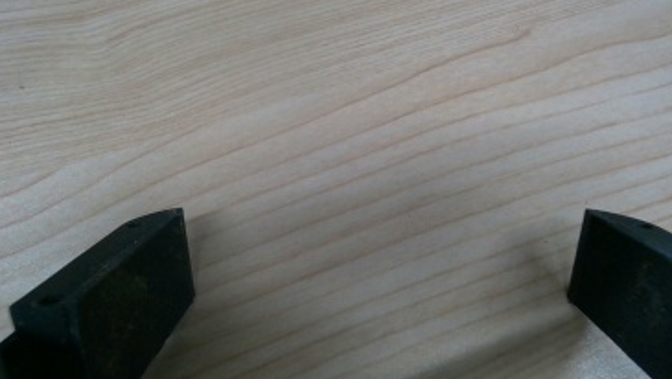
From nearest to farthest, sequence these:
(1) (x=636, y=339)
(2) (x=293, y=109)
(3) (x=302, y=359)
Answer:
1. (1) (x=636, y=339)
2. (3) (x=302, y=359)
3. (2) (x=293, y=109)

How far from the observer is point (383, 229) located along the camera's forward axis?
5.10 inches

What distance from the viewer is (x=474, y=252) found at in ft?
0.420

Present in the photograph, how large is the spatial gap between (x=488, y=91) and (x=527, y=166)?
0.032m

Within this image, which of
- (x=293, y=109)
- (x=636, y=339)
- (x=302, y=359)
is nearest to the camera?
(x=636, y=339)

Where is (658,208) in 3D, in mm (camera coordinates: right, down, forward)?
(110, 7, 135)

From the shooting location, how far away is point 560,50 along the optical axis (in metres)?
0.157

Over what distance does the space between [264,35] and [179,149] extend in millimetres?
57

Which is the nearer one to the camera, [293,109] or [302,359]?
[302,359]

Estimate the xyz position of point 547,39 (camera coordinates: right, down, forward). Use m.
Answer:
(0.084, -0.060, 0.159)

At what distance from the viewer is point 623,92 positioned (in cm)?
15.1

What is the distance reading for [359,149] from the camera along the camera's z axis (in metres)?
0.140

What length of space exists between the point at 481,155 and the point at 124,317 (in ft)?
0.389

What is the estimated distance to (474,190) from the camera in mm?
136

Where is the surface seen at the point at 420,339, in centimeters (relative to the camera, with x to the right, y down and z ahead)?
(2.5, 4.5, 11.8)

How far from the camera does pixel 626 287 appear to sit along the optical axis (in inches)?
3.06

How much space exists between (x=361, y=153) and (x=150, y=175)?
0.235ft

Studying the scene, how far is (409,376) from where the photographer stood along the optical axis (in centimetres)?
11.4

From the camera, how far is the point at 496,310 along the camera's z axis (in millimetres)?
122

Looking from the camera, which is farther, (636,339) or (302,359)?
(302,359)

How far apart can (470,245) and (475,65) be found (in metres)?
0.071

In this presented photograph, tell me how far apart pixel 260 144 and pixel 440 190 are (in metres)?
0.064

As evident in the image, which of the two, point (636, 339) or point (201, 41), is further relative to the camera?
point (201, 41)
